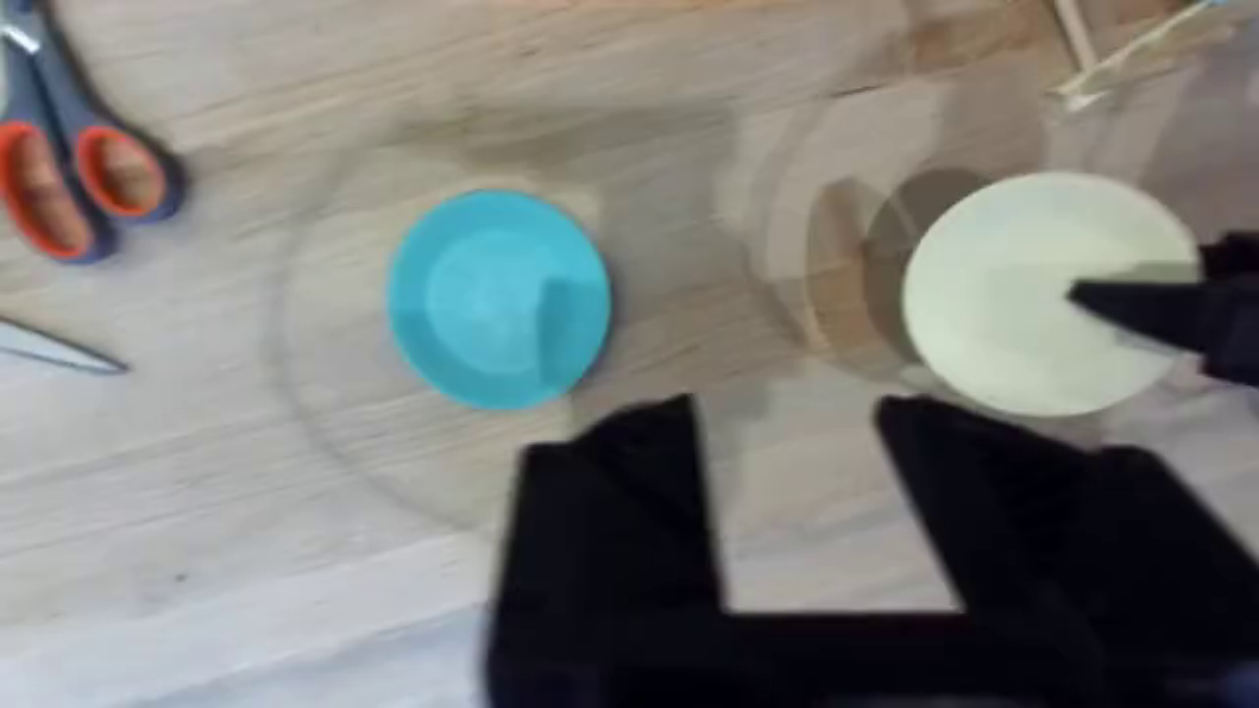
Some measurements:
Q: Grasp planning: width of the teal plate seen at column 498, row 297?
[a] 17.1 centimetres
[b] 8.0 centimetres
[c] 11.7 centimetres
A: [c] 11.7 centimetres
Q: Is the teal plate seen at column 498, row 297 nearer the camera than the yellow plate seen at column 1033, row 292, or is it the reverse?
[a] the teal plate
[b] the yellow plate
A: [b] the yellow plate
